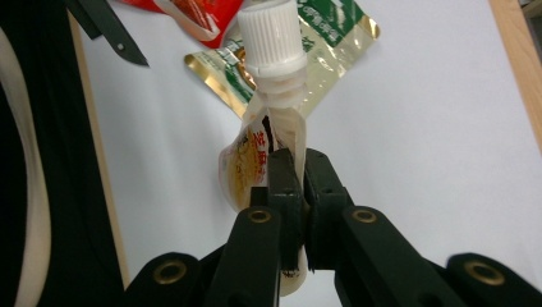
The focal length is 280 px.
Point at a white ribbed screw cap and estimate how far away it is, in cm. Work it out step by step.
Position in the image: (267, 19)
Edges: (244, 43), (300, 34)
Size in the image = sqrt((300 - 244)^2 + (43 - 34)^2) = 57 px
Real size ≈ 1.8 cm
Distance from the camera = focal length * real size / size in the image = 280 * 1.8 / 57 = 8.8 cm
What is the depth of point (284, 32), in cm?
8.3
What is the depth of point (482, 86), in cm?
35.1
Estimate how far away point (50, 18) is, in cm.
29.3
